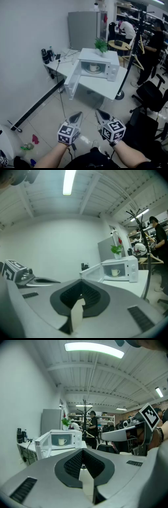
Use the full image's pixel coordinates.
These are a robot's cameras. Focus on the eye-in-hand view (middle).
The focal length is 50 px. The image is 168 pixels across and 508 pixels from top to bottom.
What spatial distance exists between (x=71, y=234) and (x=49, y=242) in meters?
0.612

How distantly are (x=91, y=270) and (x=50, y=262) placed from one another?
0.979 m

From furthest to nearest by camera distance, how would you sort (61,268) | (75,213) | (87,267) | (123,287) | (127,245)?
1. (127,245)
2. (75,213)
3. (87,267)
4. (61,268)
5. (123,287)

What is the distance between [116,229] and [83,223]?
139.6cm

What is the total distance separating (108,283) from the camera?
0.505 metres

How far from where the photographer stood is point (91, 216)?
1.705 m

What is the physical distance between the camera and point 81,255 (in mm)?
1269

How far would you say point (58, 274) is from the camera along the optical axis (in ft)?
3.283

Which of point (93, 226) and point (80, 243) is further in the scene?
point (93, 226)

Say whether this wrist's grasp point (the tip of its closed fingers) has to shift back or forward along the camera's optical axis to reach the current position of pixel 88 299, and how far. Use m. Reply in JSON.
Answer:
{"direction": "back", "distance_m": 0.032}

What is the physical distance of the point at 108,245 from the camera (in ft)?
3.734

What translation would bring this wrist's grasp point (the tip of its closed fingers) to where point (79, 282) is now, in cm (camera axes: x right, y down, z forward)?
(0.2, 0.6, -1.0)

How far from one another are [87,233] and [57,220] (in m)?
1.014

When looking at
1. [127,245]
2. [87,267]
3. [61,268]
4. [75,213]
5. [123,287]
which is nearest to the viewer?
[123,287]

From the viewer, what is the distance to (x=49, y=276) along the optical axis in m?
0.922

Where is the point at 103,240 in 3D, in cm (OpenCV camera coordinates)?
(50.4, -34.7, 123.5)

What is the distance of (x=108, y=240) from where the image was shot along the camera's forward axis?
3.645 feet

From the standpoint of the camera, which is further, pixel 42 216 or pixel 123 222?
pixel 123 222

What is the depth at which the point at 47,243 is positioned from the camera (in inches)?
40.54

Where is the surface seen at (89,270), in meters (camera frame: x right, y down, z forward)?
(0.051, 0.169, 0.478)

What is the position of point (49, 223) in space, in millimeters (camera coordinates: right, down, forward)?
(-986, -876, 1107)

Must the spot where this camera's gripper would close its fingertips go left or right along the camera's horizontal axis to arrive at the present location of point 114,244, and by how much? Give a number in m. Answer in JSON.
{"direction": "right", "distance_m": 0.691}

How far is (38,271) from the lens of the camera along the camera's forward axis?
0.847 m

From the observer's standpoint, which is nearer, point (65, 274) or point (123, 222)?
point (65, 274)

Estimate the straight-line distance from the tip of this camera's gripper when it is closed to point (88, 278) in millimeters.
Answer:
410

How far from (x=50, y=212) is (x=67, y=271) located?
1.956 metres

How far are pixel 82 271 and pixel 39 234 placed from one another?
1.436 meters
